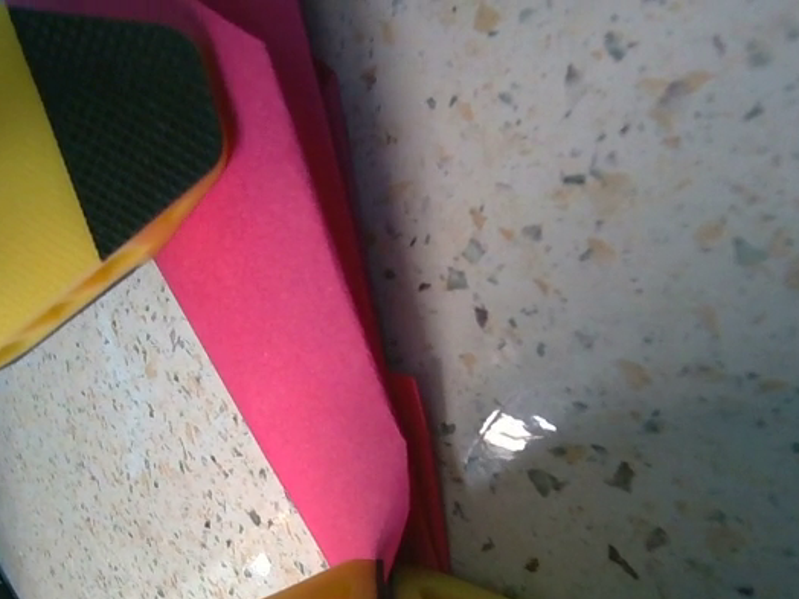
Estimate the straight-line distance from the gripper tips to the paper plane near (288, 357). 4.0cm
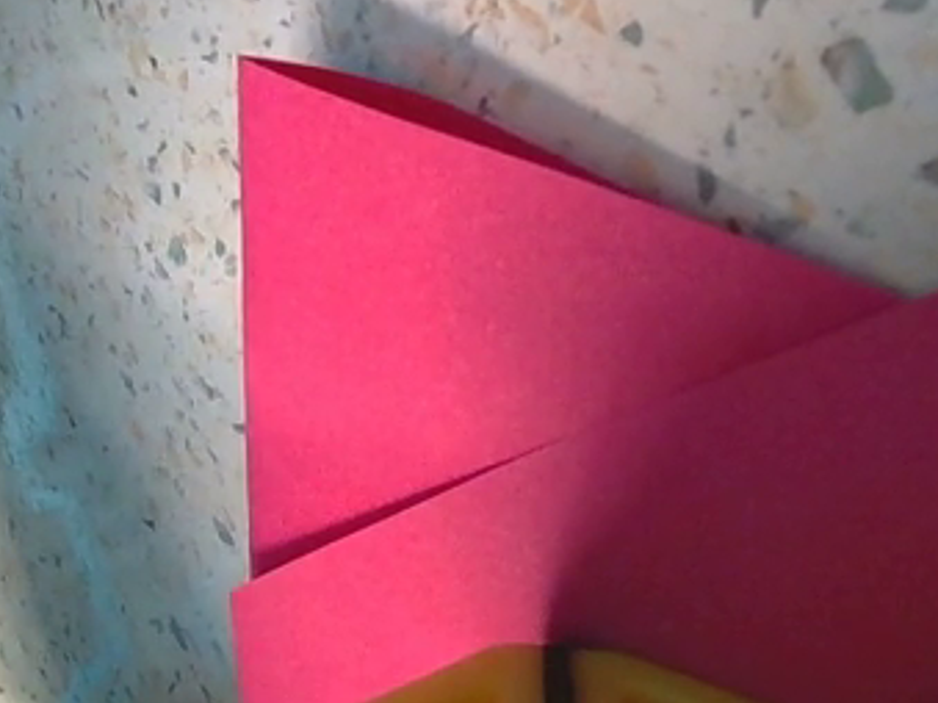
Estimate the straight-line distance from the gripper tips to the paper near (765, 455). 3.6cm
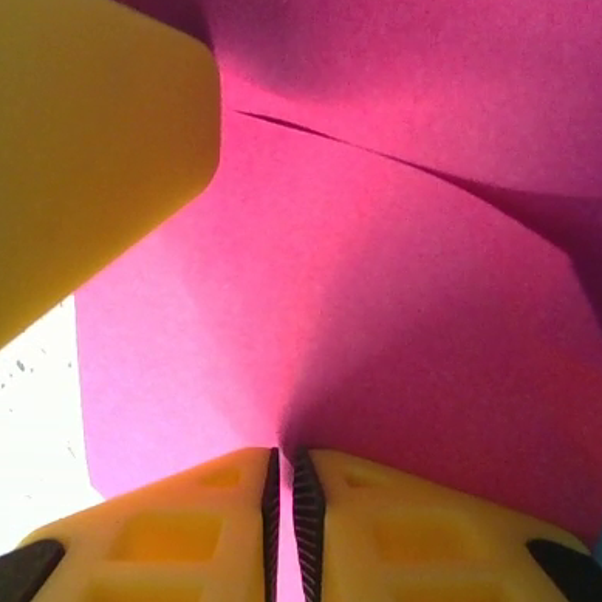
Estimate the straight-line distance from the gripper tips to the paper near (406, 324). 3.6cm
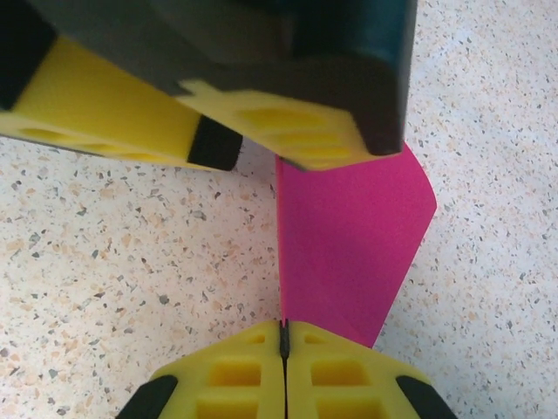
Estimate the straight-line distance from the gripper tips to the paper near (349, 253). 7.6cm
